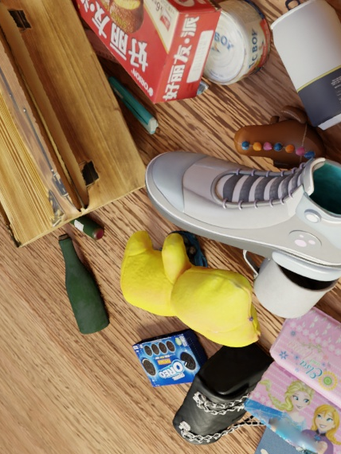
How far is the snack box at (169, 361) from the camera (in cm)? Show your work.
Opposite edges: (142, 367), (205, 351)
Actual span ≈ 10.3 cm
Span in pixels = √((205 - 142)² + (367 - 351)²) = 65 px
Focal length ≈ 730 px
Depth = focal length × actual span / span in pixels = 730 × 10.3 / 65 = 115.7 cm
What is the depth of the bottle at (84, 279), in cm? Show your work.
Opposite edges: (64, 234), (96, 332)
Actual span ≈ 17.6 cm
Span in pixels = √((96 - 64)² + (332 - 234)²) = 103 px
Depth = focal length × actual span / span in pixels = 730 × 17.6 / 103 = 124.7 cm
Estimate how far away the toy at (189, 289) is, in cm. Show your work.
Opposite edges: (121, 262), (259, 325)
Actual span ≈ 19.1 cm
Span in pixels = √((259 - 121)² + (325 - 262)²) = 152 px
Depth = focal length × actual span / span in pixels = 730 × 19.1 / 152 = 91.7 cm
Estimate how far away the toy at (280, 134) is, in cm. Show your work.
Opposite edges: (236, 151), (307, 118)
Actual span ≈ 8.3 cm
Span in pixels = √((307 - 236)² + (151 - 118)²) = 78 px
Depth = focal length × actual span / span in pixels = 730 × 8.3 / 78 = 77.7 cm
